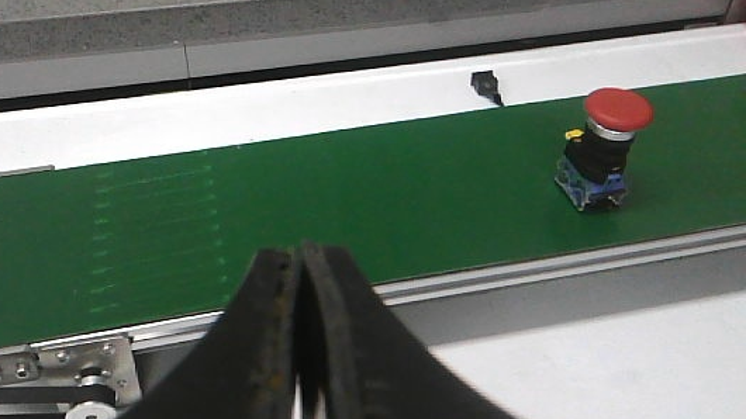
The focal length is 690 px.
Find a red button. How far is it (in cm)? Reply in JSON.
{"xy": [601, 149], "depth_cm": 42.0}
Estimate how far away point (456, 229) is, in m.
0.44
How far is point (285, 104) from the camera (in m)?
0.67
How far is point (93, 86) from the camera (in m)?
0.68
